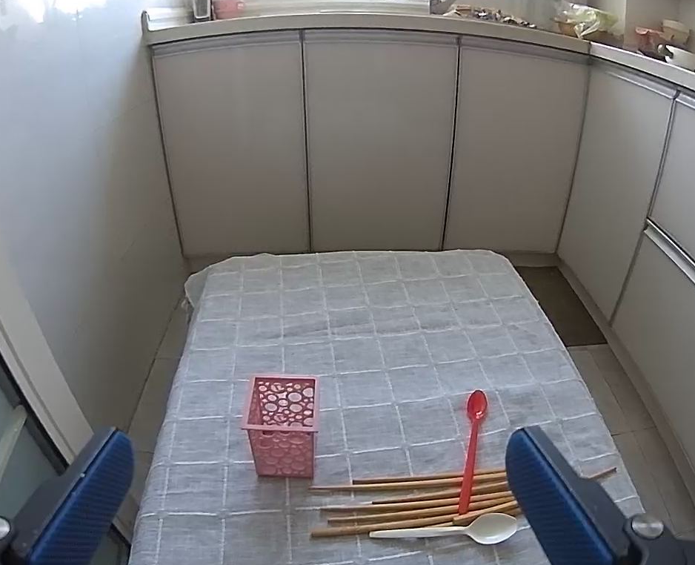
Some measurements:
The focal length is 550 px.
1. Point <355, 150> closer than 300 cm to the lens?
yes
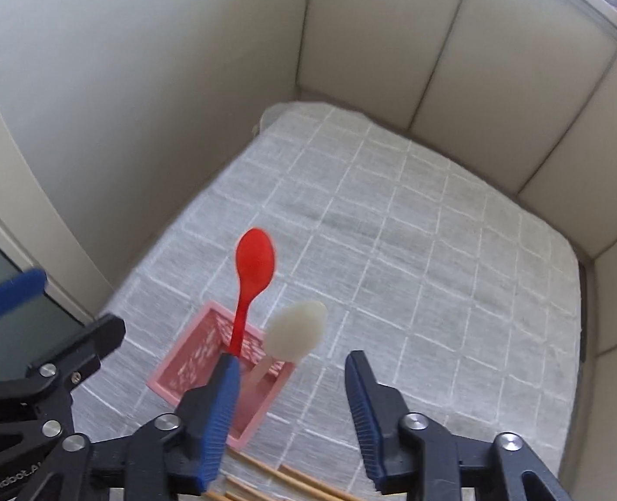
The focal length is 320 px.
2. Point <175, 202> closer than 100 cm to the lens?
yes
